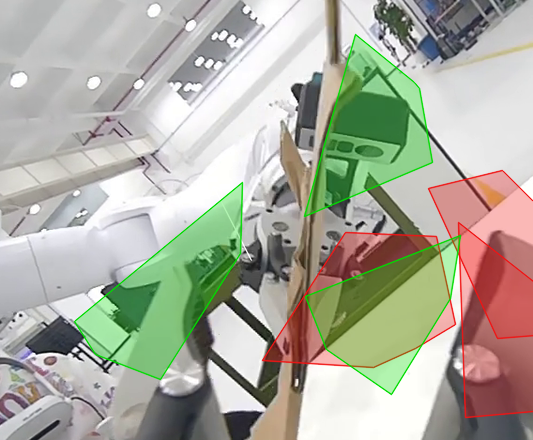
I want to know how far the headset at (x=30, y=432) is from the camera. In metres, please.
Roughly 0.87 meters.
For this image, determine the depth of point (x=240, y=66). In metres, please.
Close to 6.67 meters.
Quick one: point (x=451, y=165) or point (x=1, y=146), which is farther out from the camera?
My answer is point (x=1, y=146).
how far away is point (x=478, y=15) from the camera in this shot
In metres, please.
Estimated at 4.68 meters.
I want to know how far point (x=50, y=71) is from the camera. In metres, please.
That's 6.42 meters.
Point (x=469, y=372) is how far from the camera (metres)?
Close to 0.07 meters.
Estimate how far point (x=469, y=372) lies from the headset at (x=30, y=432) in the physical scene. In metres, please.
Straight line: 1.00 meters.
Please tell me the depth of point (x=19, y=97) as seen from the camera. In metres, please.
I'd say 6.39 meters.
